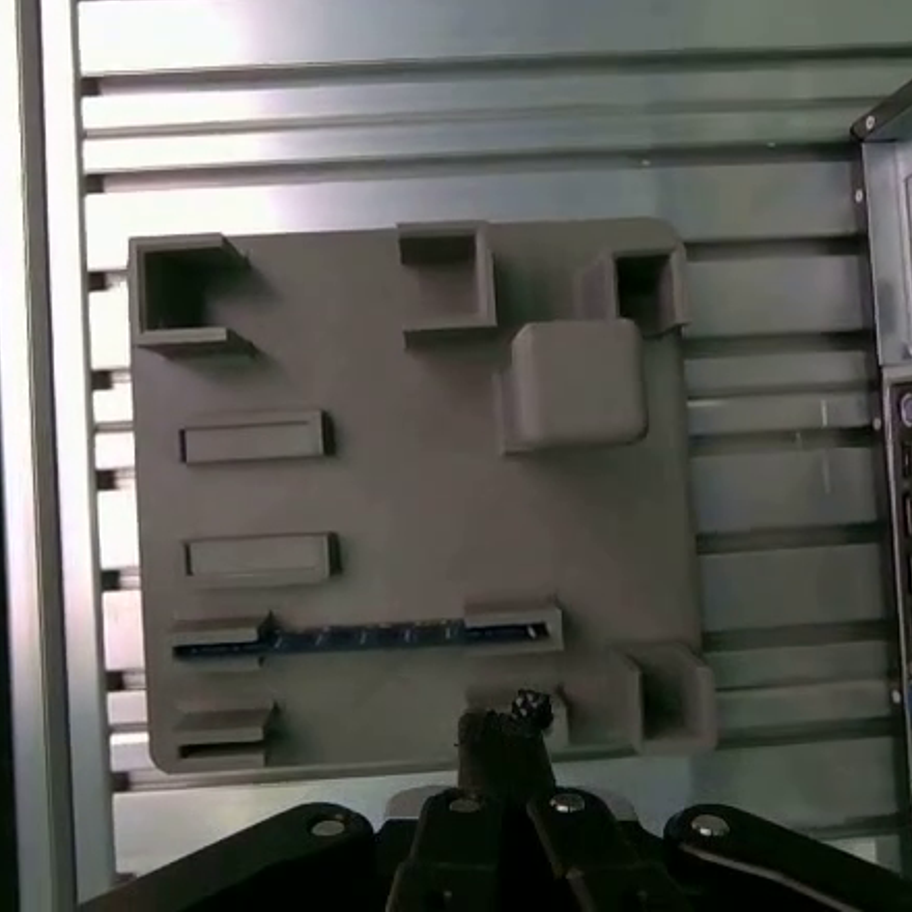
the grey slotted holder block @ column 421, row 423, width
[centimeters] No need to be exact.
Best guess: 21 centimeters.

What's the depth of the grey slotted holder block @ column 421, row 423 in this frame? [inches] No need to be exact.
Depth: 13 inches.

